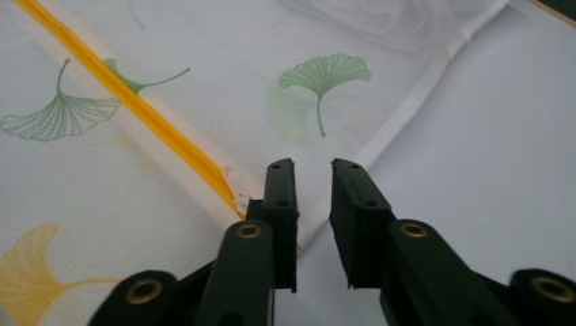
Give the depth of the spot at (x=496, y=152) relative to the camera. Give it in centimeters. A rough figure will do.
21
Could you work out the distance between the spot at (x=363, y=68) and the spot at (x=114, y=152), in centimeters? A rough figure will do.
18
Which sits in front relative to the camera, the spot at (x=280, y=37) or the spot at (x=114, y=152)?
spot at (x=114, y=152)
